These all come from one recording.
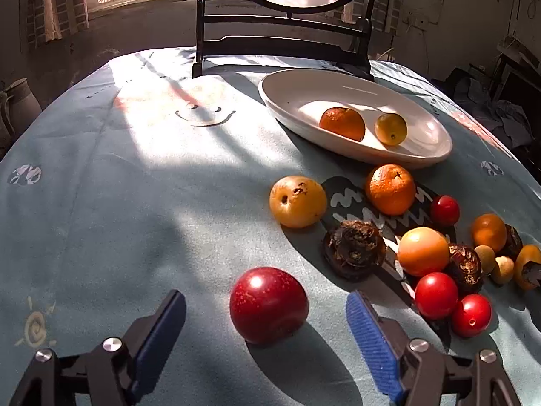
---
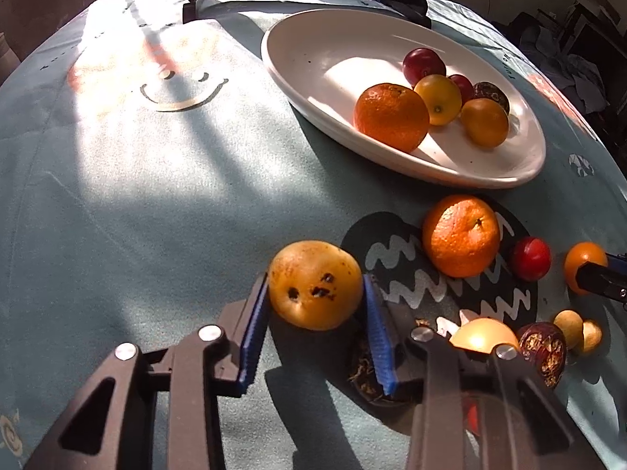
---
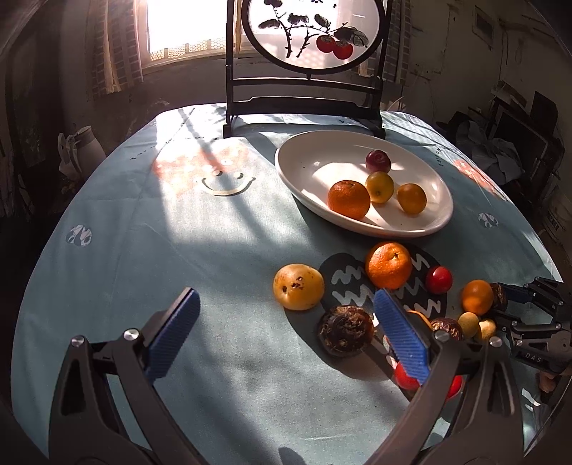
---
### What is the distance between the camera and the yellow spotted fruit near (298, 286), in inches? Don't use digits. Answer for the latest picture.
Six inches

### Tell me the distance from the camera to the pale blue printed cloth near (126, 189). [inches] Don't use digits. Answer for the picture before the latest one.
Five inches

